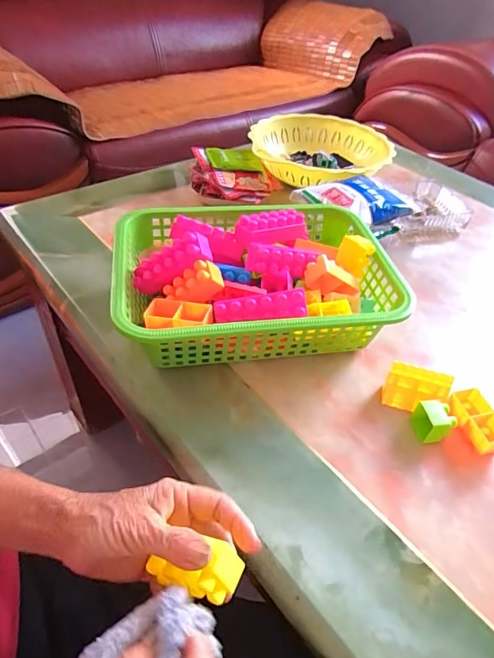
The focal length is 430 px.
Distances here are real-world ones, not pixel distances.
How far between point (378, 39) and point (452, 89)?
0.351m

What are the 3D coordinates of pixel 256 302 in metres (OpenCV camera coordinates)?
(0.010, -0.026, 0.415)

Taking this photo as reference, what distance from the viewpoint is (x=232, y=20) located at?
5.532 ft

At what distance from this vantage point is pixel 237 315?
16.15 inches

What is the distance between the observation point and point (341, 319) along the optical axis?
16.11 inches

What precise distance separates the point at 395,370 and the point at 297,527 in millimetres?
181

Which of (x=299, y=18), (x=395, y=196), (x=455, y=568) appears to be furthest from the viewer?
(x=299, y=18)

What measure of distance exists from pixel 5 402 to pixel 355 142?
94.1 centimetres

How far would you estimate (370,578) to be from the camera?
32.5cm

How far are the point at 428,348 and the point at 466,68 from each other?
3.963 ft

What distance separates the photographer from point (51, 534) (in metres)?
0.299

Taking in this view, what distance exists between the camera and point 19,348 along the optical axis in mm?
1103

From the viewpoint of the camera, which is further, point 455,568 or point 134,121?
point 134,121

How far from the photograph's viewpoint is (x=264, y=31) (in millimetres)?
1703

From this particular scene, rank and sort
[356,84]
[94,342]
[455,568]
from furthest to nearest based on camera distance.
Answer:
1. [356,84]
2. [94,342]
3. [455,568]

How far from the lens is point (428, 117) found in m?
1.333

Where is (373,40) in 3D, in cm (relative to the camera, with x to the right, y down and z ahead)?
(43.4, -99.0, 148.7)

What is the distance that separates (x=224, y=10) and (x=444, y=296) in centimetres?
162.0

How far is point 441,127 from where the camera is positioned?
1.317 meters

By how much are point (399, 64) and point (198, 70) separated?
0.699 meters

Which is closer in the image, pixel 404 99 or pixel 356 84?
pixel 404 99

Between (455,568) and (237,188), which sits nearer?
(455,568)

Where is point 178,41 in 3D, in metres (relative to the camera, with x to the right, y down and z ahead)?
(-0.249, -1.045, 1.576)
